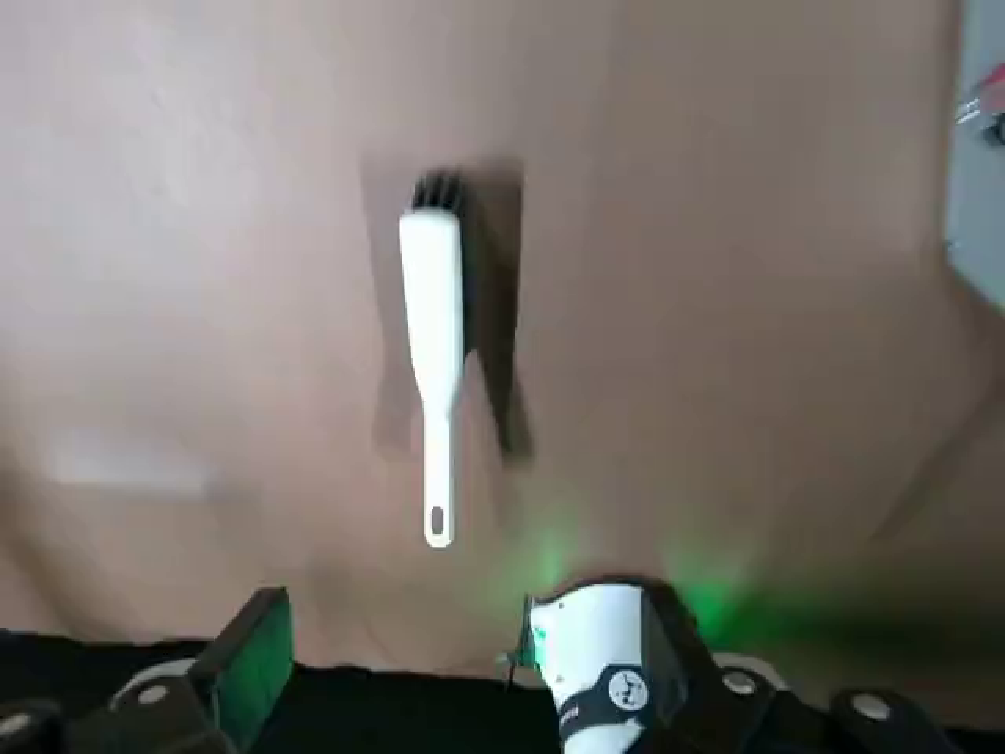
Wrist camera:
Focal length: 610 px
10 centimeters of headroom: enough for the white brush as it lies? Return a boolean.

True

